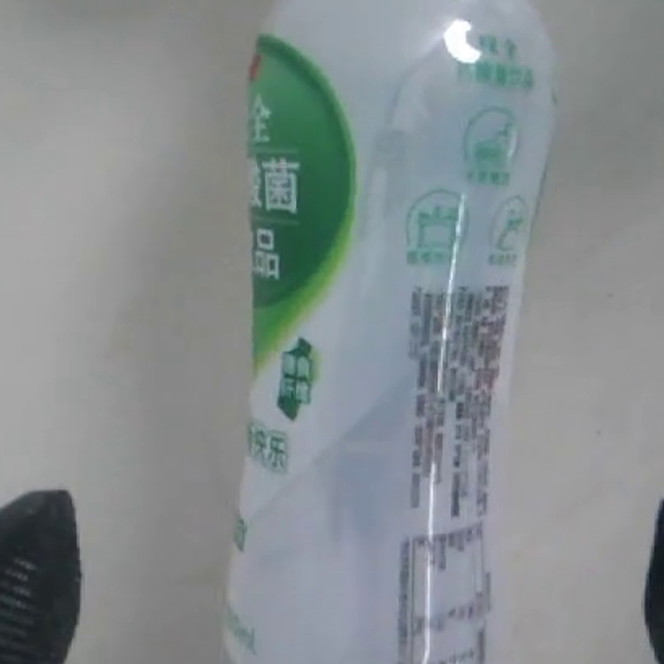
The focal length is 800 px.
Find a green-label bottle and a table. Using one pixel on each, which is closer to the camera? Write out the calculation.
Green-label bottle: at (383, 362), depth ≈ 14.8 cm
Table: at (44, 231), depth ≈ 21.7 cm
Depths: 14.8 < 21.7
Closer to the camera: green-label bottle
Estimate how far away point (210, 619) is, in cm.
23.0
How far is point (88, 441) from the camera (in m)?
0.225
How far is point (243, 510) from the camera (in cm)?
16.8
